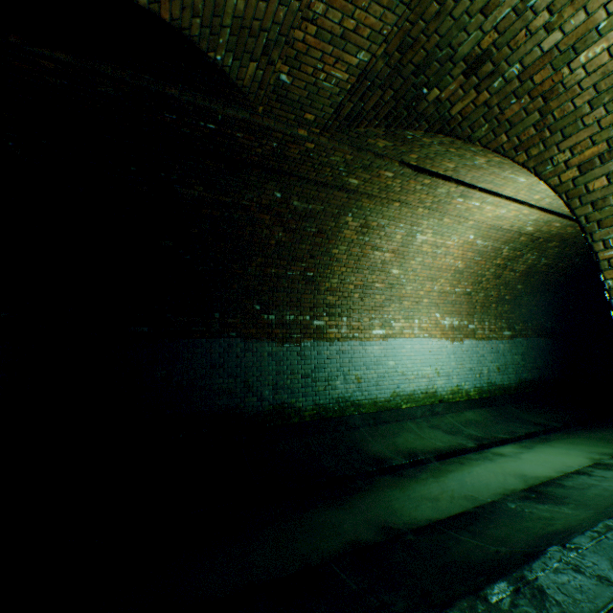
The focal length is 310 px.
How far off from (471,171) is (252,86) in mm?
3666

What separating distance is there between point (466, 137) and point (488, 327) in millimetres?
7219

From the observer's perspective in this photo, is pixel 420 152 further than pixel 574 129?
Yes

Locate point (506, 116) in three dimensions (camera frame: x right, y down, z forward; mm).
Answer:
(2016, -1919, 3094)

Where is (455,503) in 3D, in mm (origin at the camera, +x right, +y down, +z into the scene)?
(1899, 2510, 3908)

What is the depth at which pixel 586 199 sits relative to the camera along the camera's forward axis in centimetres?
290

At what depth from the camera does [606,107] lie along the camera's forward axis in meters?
2.60

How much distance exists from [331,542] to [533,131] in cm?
461

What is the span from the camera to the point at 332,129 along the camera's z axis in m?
4.02

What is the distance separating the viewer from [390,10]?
2705 mm

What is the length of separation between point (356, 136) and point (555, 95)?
2.11 metres

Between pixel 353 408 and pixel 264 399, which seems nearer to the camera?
pixel 264 399

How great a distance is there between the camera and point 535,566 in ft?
6.46

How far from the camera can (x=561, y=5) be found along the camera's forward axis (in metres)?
2.40

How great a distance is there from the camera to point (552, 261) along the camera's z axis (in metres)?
9.34

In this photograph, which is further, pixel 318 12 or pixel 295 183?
pixel 295 183

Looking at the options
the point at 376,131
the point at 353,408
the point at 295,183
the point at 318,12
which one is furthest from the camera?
the point at 353,408

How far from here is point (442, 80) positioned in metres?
3.15

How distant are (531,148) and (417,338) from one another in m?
5.32

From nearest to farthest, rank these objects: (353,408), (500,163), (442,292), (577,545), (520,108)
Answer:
(577,545) < (520,108) < (500,163) < (353,408) < (442,292)

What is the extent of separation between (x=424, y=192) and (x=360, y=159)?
5.32 feet

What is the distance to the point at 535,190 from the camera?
5.77 m

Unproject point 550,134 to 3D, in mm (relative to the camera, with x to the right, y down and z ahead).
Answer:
(2342, -1652, 2945)
